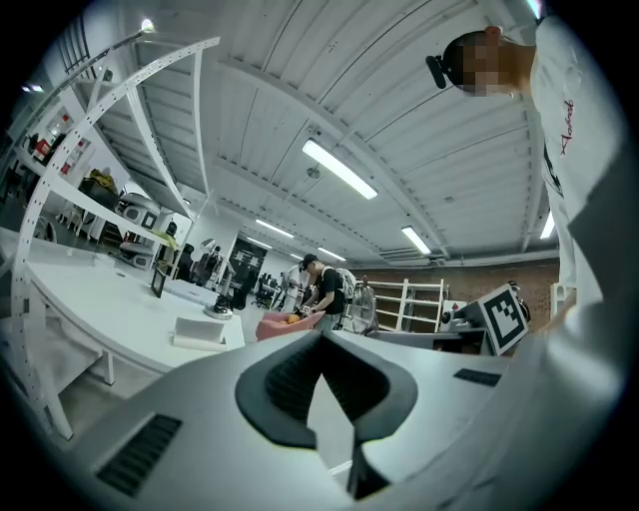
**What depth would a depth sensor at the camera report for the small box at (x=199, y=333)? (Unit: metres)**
0.38m.

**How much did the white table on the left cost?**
I can't tell the table's price from what I see.

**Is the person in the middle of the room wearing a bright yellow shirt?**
No, the shirt is dark.

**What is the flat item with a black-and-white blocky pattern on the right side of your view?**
It is a panel printed with a square fiducial marker.

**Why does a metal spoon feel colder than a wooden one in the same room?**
Metal conducts heat away from your hand faster than wood does.

